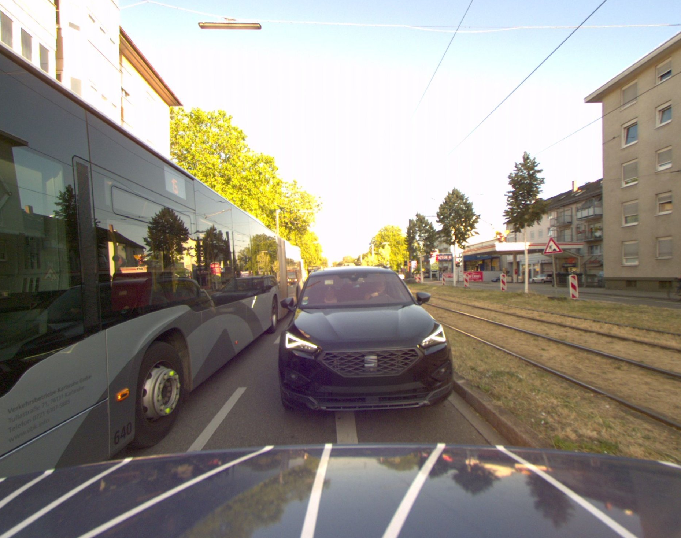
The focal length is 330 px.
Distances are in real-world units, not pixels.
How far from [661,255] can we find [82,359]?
94.8 feet

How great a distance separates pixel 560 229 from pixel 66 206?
62752 mm

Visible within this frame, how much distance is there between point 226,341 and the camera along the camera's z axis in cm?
496

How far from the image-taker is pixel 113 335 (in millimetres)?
2393

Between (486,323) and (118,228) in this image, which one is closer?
(118,228)

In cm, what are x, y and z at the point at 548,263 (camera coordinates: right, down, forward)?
(3449, -86, 5703)

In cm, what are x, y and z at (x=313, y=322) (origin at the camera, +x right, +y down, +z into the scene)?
(-35, 66, 412)

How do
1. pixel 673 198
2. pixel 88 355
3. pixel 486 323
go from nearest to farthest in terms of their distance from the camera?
pixel 88 355
pixel 486 323
pixel 673 198

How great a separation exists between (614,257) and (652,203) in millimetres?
4312

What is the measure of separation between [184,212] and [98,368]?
236cm

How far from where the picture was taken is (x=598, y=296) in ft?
70.0

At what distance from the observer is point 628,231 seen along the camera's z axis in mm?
23587

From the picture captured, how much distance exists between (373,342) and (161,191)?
2.56m

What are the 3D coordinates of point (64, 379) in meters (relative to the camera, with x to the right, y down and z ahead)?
(-1.67, 0.67, 1.93)

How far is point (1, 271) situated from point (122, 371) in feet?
3.60

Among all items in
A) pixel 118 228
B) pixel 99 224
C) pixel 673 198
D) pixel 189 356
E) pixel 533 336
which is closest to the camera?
pixel 99 224

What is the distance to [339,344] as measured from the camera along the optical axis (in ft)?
10.8

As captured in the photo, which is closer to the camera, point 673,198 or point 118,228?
point 118,228

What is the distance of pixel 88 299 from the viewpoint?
7.10 ft

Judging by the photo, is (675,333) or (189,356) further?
(675,333)

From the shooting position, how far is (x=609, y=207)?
25126 mm

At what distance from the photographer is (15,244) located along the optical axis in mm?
1782

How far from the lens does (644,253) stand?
882 inches
